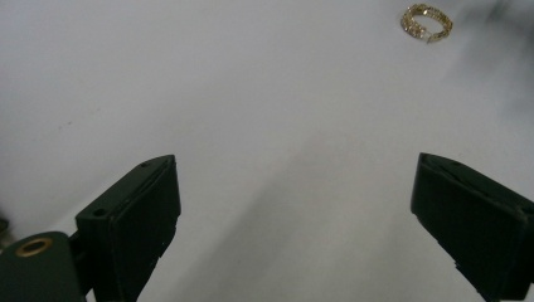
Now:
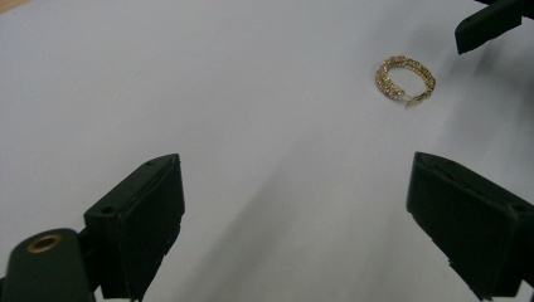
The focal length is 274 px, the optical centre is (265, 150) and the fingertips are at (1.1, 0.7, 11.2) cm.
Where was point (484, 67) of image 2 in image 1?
[494, 16]
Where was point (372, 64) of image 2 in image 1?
[398, 11]
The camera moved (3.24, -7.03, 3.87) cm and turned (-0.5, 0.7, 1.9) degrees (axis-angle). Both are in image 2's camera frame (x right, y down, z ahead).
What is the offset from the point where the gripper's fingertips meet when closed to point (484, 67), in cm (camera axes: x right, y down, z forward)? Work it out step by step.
In image 1: (494, 16)
Lens distortion: small
With the camera's turn undone = (494, 16) rotated by (0.5, -0.7, -1.9) degrees = (485, 7)
Parallax in y = 7 - 67 = -60 px
Pixels from centre = 7 - 150 = -143 px
Depth = (focal length * move down - pixels from centre * move ahead) / parallax = (274 * (-7.03) - (-143) * 3.87) / (-60) = (-1926.22 - (-553.41)) / (-60) = -1372.81 / (-60) = 22.9 cm
Right of the camera ~ 18.5 cm
Down from the camera ~ -7.1 cm
Offset = (right, down, depth) - fingertips = (18.5, -7.1, 22.9) - (1.1, 0.7, 11.2) = (17.4, -7.8, 11.7) cm
Between the fingers? no
